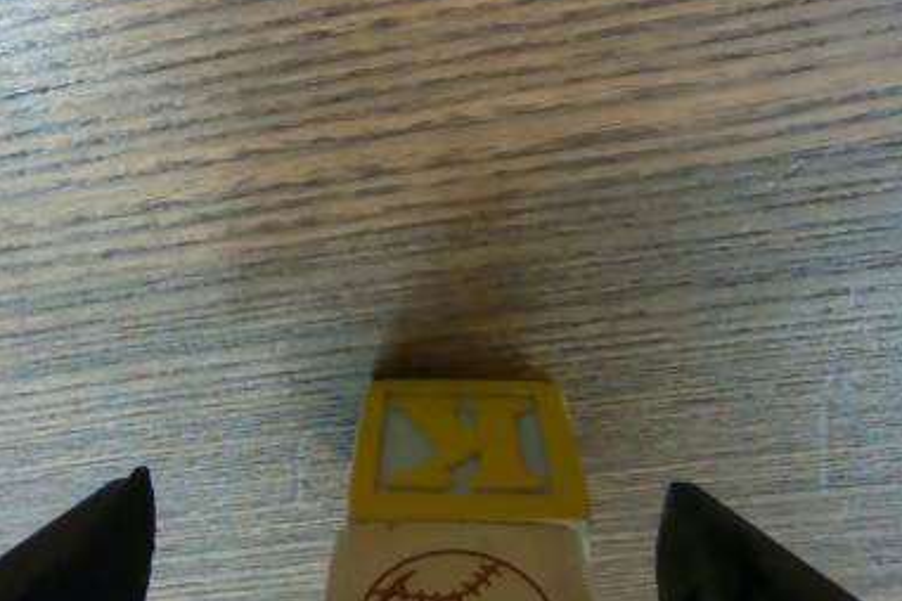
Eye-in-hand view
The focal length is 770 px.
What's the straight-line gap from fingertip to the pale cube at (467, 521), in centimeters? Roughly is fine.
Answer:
roughly 1 cm
